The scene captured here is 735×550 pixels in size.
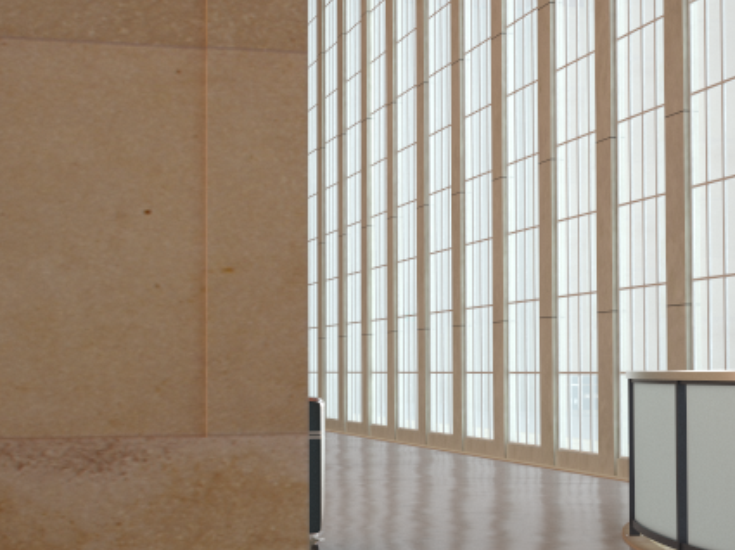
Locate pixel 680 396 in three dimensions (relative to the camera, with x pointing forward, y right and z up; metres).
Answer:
(13.86, 2.86, -1.12)

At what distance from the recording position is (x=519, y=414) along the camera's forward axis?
36.0 meters

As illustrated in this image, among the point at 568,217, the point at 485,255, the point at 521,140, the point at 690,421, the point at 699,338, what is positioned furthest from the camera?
the point at 485,255

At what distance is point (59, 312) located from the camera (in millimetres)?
7989

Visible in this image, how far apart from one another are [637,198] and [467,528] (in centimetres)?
1395

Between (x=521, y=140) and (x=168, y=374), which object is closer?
(x=168, y=374)

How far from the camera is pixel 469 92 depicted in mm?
40068

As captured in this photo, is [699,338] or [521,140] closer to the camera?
[699,338]

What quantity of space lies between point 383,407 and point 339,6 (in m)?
14.8

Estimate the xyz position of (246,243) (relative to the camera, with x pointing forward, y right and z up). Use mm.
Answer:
(8231, -645, 169)

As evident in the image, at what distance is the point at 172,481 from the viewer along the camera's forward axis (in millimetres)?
8051

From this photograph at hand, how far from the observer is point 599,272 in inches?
1227

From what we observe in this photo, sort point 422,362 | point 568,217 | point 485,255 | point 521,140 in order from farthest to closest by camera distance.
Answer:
1. point 422,362
2. point 485,255
3. point 521,140
4. point 568,217

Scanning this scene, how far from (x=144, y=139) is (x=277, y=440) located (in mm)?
1746

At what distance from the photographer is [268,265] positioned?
27.1 ft

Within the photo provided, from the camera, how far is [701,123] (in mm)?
27163

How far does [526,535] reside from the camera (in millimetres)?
16406

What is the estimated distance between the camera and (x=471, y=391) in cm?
3957

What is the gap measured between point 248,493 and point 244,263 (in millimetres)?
1226

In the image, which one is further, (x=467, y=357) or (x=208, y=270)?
(x=467, y=357)

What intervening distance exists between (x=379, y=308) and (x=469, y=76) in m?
10.9

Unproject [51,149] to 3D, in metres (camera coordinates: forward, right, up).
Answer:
(8.04, -1.64, 0.65)

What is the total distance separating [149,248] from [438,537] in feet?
29.2
